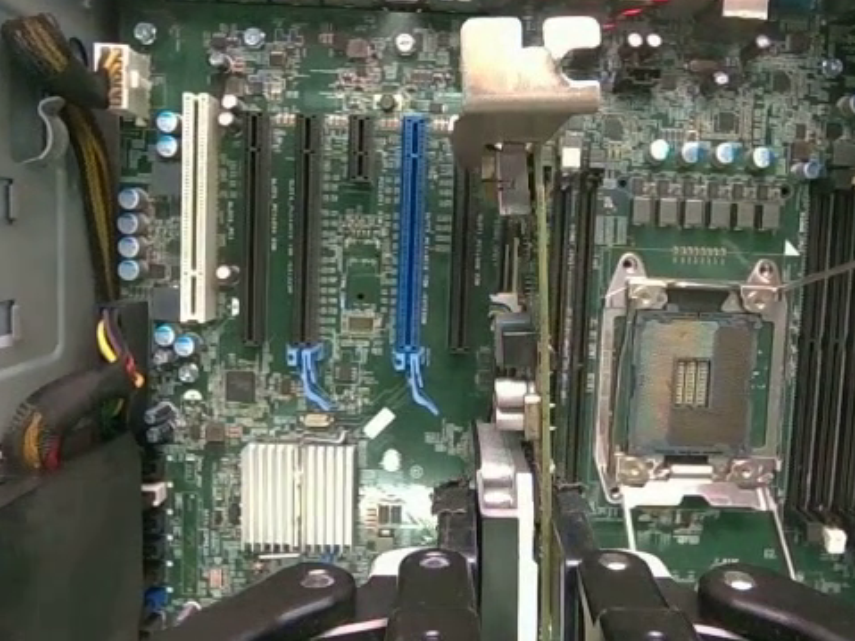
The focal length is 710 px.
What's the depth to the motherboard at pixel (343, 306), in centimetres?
Estimated at 28.0 centimetres.
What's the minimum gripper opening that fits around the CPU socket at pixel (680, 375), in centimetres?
My estimate is 7.7 centimetres.
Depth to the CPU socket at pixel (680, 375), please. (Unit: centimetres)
The camera is 28.5 centimetres from the CPU socket at pixel (680, 375).
